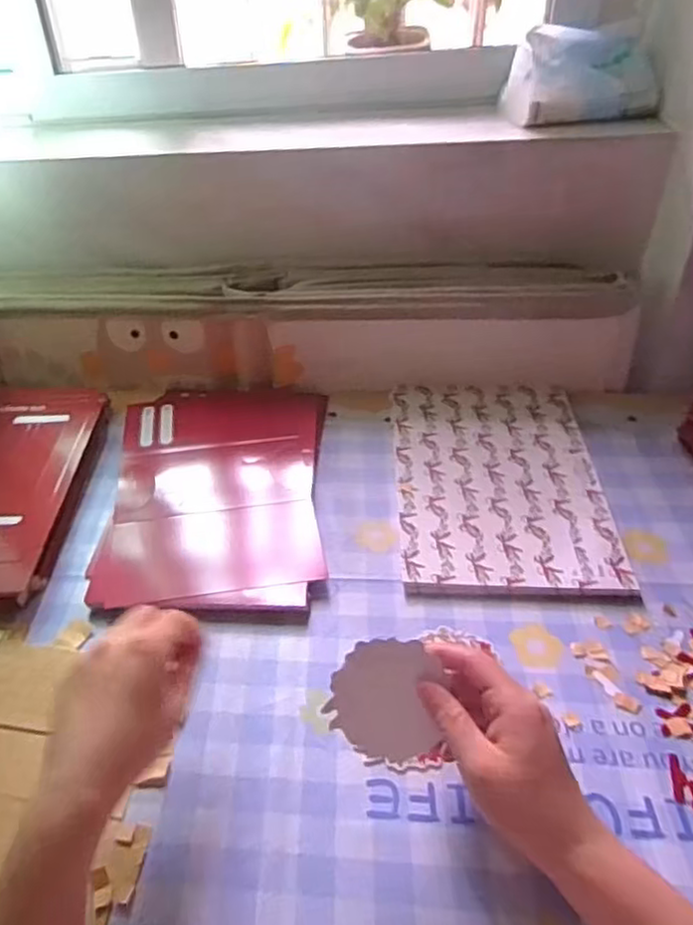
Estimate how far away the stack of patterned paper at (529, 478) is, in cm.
60.9
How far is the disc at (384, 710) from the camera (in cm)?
39.3
